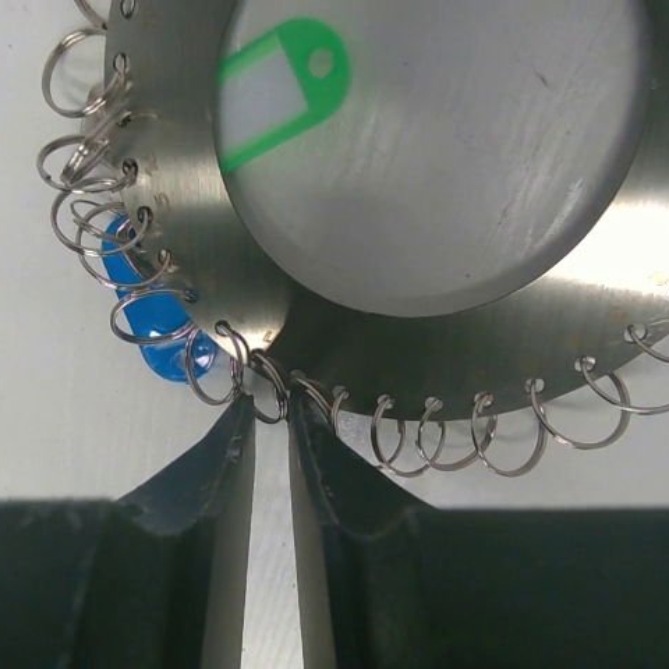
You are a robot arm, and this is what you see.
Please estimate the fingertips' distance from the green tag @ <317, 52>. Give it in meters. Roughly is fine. 0.09
